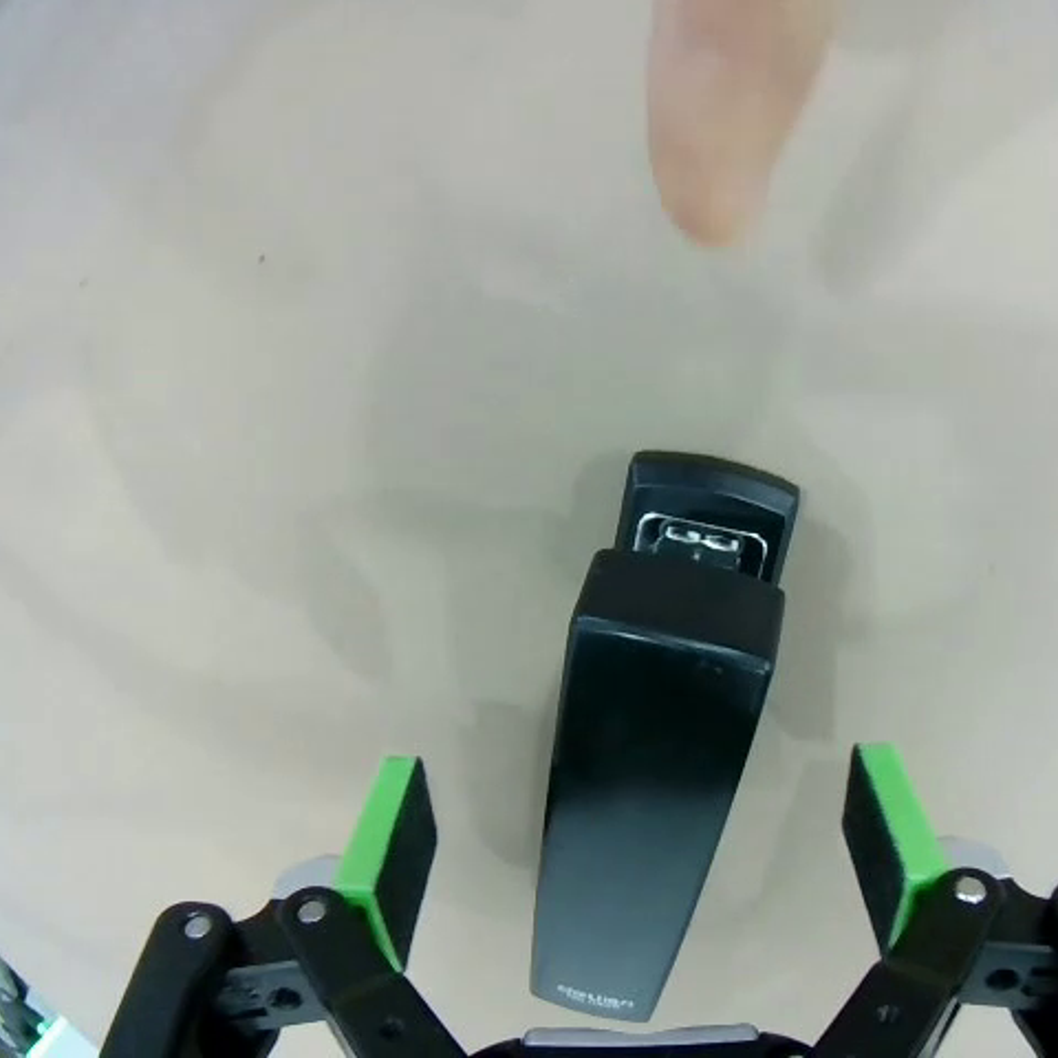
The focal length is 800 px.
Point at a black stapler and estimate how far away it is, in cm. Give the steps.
Pixel: (677, 618)
Edges: (557, 707), (743, 762)
Apparent size = sqrt((743 - 557)^2 + (762 - 707)^2) = 194 px
True size: about 2.7 cm
Depth = focal length * true size / apparent size = 800 * 2.7 / 194 = 11.1 cm
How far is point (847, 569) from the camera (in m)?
0.152
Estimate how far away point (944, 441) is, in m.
0.142
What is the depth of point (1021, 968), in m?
0.085
